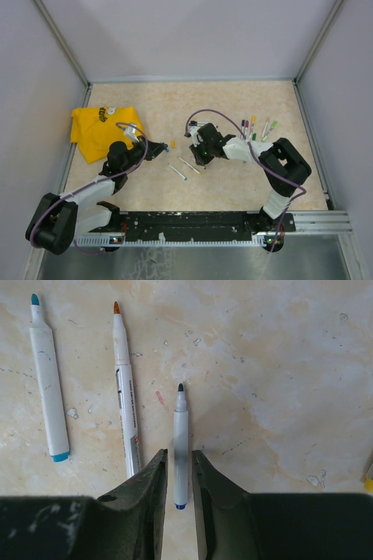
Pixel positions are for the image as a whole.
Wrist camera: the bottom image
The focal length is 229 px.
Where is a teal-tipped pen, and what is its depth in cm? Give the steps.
Position in the image: (47, 379)
Edge pixels: (34, 293), (61, 460)
Size in the image = sqrt((61 - 34)**2 + (460 - 293)**2) = 169 px
True size ~ 11.1 cm
Depth = focal length * true size / size in the image = 229 * 11.1 / 169 = 15.0 cm
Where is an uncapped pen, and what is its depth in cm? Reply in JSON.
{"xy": [181, 426], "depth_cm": 14.5}
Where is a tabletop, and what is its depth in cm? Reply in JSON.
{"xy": [280, 367], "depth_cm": 13.1}
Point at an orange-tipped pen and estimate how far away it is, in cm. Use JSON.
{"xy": [125, 397], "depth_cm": 14.3}
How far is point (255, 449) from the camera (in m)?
0.147
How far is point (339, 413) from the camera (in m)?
0.132
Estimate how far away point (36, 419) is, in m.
0.172
